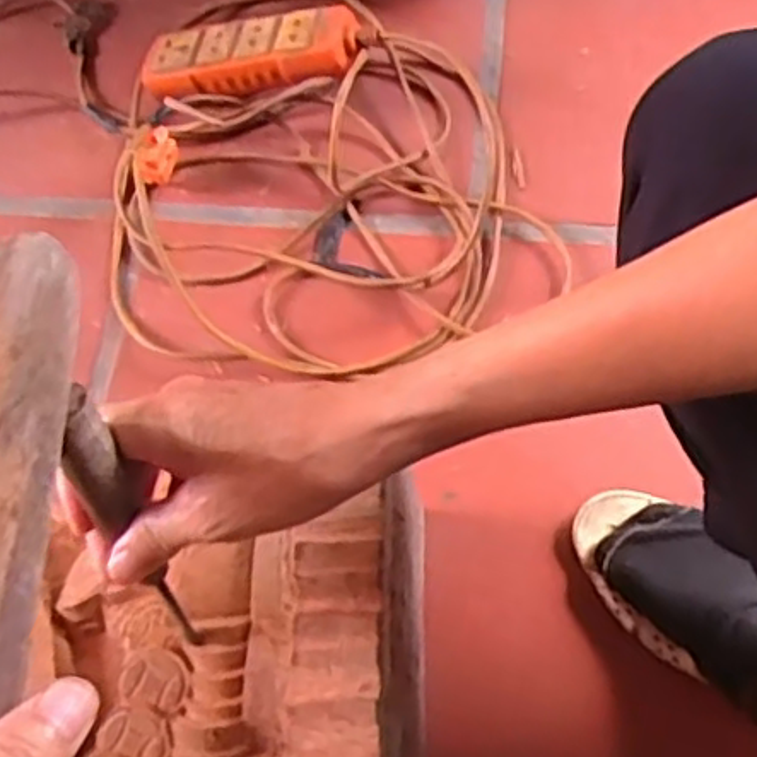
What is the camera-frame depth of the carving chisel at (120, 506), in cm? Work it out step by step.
Opposite edges: (71, 384), (197, 645)
Actual size across the view: about 12.0 cm
Size in the image = sqrt((197 - 71)^2 + (645 - 384)^2) = 290 px
Focal length: about 960 px
Distance from the camera = focal length * actual size / size in the image = 960 * 12.0 / 290 = 39.7 cm
